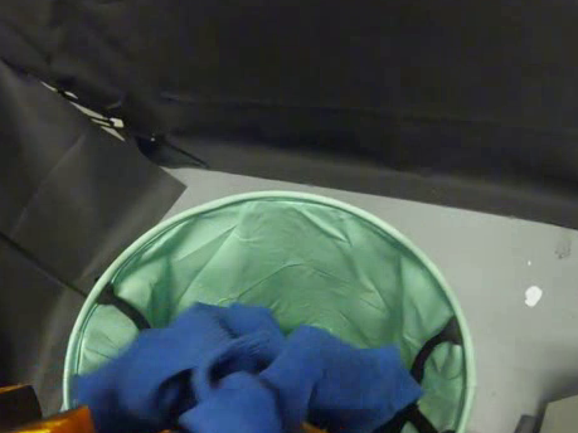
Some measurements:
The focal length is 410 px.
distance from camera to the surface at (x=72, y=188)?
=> about 94.9 centimeters
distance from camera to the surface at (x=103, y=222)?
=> about 103.1 centimeters
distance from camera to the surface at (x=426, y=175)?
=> about 94.2 centimeters
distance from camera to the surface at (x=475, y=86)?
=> about 67.5 centimeters
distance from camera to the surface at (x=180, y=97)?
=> about 89.8 centimeters
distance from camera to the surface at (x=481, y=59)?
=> about 61.9 centimeters
